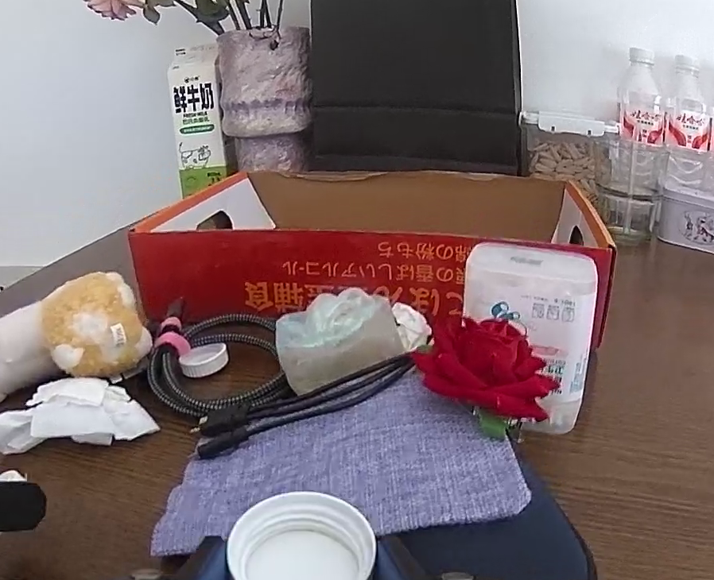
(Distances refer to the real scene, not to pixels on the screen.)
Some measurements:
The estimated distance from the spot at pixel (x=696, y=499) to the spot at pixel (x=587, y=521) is six centimetres.
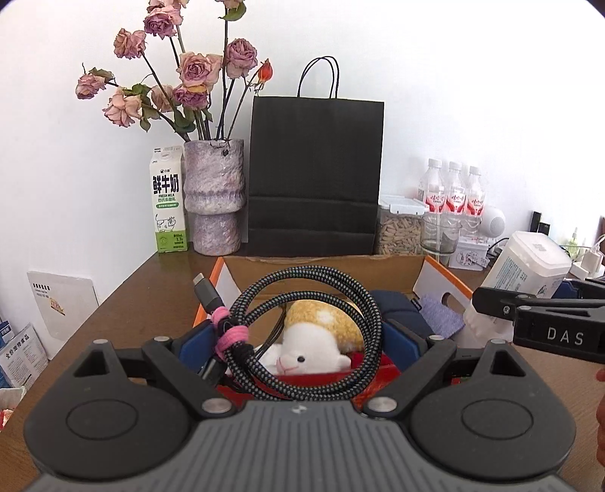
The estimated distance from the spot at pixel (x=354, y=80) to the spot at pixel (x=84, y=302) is one hundred seven centimetres.
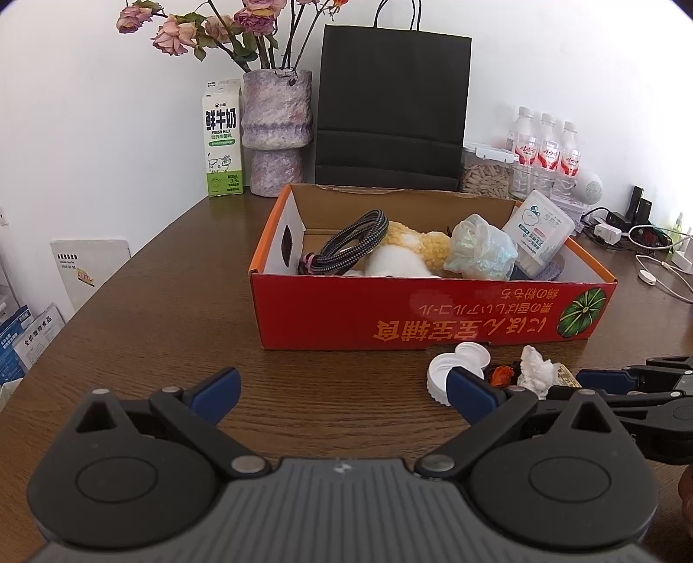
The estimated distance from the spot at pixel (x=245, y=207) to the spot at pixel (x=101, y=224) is fifty-nine centimetres.
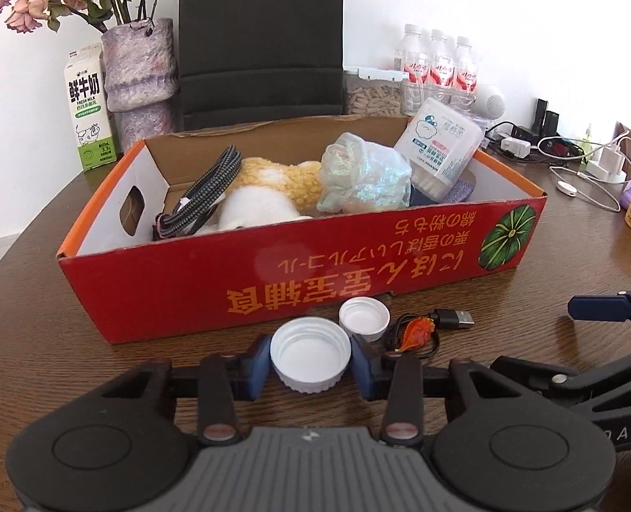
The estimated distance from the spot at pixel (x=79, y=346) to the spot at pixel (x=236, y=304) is twelve centimetres.
